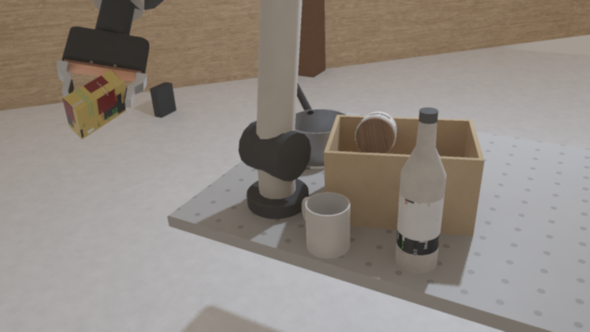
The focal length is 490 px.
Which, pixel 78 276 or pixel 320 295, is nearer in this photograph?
pixel 320 295

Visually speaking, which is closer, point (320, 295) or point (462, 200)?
point (462, 200)

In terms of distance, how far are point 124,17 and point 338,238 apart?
1.757 ft

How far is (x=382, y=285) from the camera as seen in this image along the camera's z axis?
0.889 m

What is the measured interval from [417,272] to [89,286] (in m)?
1.619

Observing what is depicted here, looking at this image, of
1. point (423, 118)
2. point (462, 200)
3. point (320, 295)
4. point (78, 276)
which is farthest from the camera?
point (78, 276)

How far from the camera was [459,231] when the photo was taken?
993 mm

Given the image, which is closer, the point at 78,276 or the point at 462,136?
the point at 462,136

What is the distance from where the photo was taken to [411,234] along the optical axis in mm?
866

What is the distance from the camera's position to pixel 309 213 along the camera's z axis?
923mm

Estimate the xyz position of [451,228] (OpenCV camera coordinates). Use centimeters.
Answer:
(31.5, 12.5, 99.3)

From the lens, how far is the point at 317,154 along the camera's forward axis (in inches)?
50.03

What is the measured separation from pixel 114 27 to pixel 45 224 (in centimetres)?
204.0

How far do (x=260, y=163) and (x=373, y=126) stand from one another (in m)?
0.246

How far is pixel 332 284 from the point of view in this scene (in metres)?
2.006

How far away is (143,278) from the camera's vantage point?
209.4 centimetres

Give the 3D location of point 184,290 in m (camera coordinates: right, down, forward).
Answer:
(-0.452, 0.509, 2.014)

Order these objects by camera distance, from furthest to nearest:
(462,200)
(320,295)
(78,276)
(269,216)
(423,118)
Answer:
(78,276) > (320,295) > (269,216) > (462,200) > (423,118)

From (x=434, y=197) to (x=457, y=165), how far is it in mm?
136

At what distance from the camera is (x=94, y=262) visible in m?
2.205

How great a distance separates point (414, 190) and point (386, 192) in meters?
0.161

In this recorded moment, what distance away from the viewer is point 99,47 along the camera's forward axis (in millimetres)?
763

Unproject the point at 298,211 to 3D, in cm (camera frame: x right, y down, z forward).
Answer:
(0.8, 9.9, 108.4)
